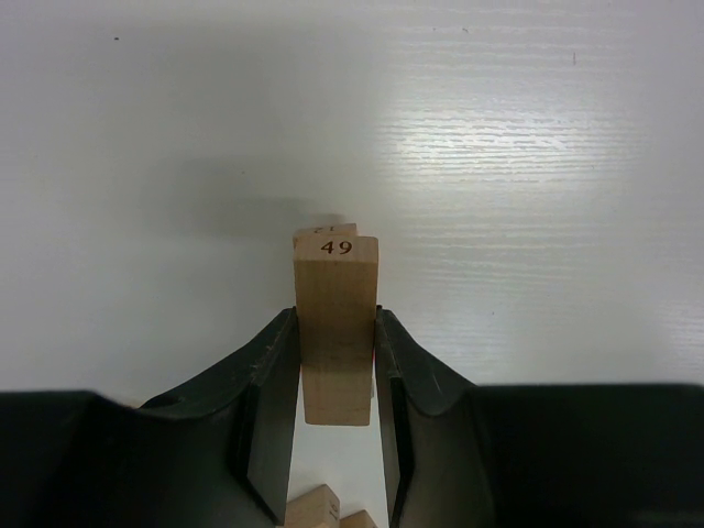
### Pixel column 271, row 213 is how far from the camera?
roughly 18.9 cm

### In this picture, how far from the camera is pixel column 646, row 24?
roughly 16.7 cm

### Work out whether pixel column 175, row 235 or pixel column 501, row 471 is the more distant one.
pixel column 175, row 235

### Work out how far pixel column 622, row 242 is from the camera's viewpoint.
roughly 19.3 cm

